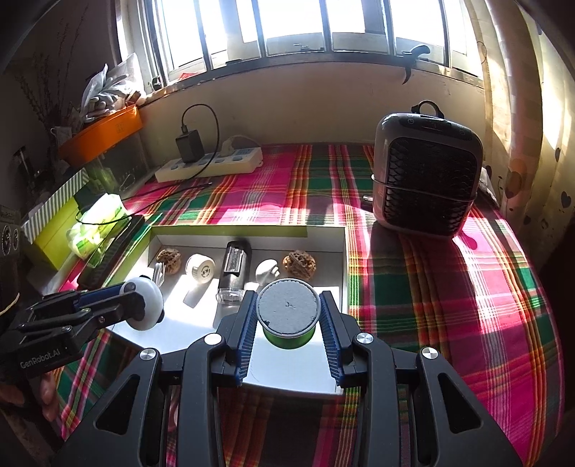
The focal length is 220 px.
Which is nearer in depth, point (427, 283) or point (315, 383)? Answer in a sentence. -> For point (427, 283) versus point (315, 383), closer to the camera is point (315, 383).
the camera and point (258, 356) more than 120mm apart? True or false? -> True.
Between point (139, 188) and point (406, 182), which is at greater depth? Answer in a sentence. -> Seen from the camera, of point (139, 188) and point (406, 182) the further one is point (139, 188).
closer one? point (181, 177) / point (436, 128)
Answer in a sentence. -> Between point (181, 177) and point (436, 128), the lens is nearest to point (436, 128).
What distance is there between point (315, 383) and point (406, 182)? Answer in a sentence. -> The 3D distance between point (315, 383) and point (406, 182) comes to 194mm.
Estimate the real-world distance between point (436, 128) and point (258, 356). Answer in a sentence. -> Point (436, 128) and point (258, 356) sit about 249mm from each other.
